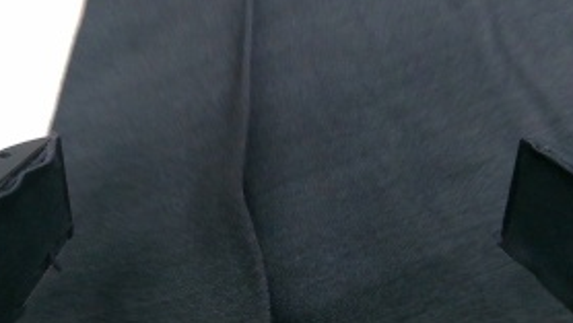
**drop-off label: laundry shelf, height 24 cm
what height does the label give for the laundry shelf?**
the label gives a height of 24 cm.

**How far off is point x=372, y=194 from whoever took this picture, in cm?**
Approximately 14.9 cm

**Distance of the cloth at pixel x=345, y=89 from the lens, in cm?**
Approximately 16.1 cm

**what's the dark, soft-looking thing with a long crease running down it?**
a piece of dark fabric

**What's the length of the vector from point x=349, y=52 to the cloth at pixel x=345, y=89, in cm?**
Approximately 1.6 cm

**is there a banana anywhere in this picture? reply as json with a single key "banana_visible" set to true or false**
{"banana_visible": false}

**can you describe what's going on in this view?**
a dark bluish-grey piece of fabric fills most of the view, with a raised wrinkle running down it. black gripper fingers show at the left and right edges, and there's a bright white area in the upper left corner.

**Would you say point x=231, y=182 lies more than 30 cm from where the camera is? Answer yes or no.**
No

